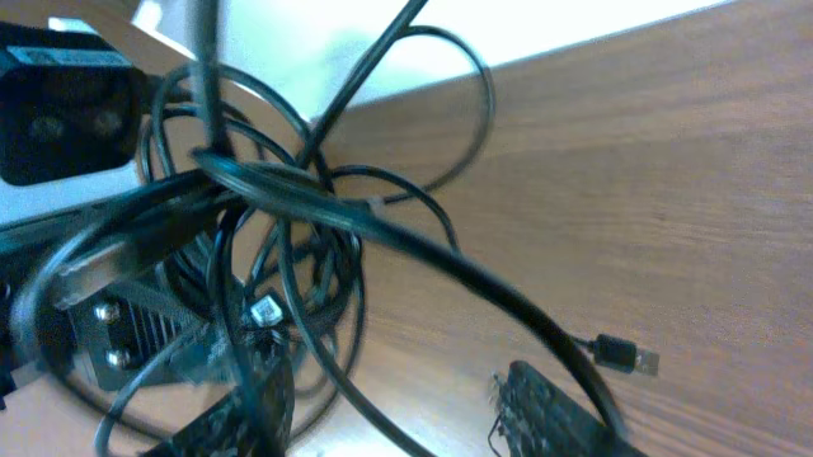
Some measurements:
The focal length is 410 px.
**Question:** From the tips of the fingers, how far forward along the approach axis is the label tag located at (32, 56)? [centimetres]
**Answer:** 5.7 centimetres

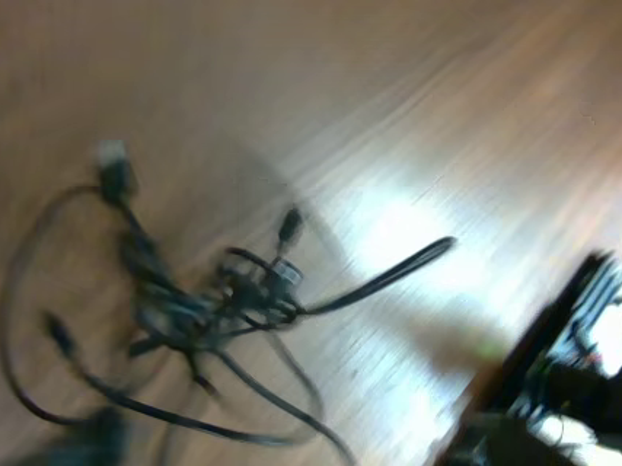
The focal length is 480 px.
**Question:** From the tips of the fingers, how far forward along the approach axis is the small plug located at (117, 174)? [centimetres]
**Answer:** 21.2 centimetres

